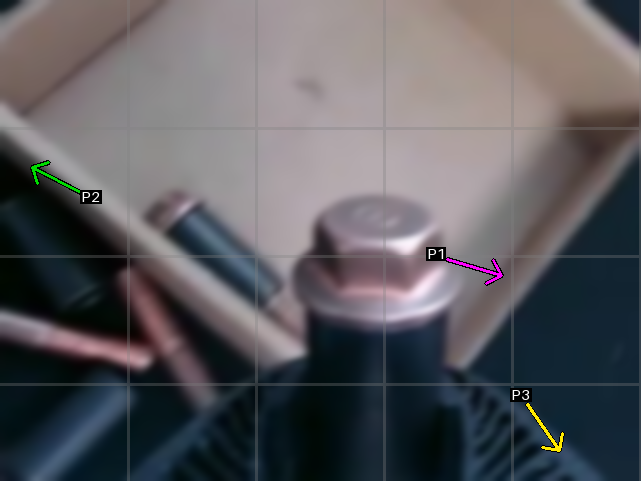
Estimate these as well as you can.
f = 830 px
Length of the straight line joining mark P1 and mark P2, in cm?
approx 15.1 centimeters

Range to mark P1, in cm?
That's 28.0 centimeters.

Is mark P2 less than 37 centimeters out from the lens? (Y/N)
Y

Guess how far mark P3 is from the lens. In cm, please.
Looks like 10.3 centimeters.

